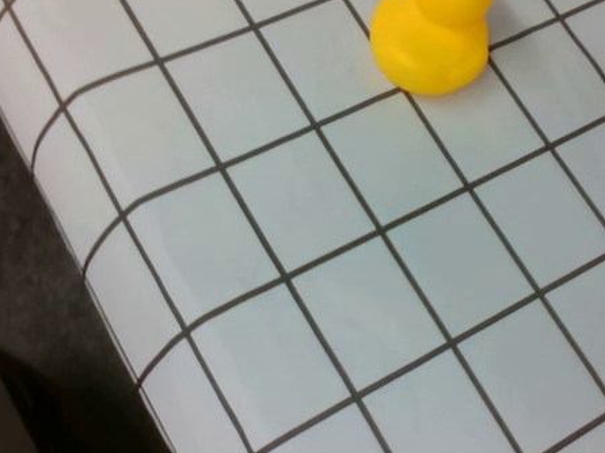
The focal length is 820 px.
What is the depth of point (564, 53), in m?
0.335
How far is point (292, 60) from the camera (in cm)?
32.1
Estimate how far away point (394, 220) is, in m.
0.296
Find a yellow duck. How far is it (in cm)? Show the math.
Position in the image: (433, 23)
Opposite edges: (373, 13), (486, 25)
Span in pixels = sqrt((486 - 373)**2 + (25 - 13)**2) = 114 px
True span ~ 4.4 cm
Distance from the camera = focal length * true span / span in pixels = 820 * 4.4 / 114 = 31.6 cm
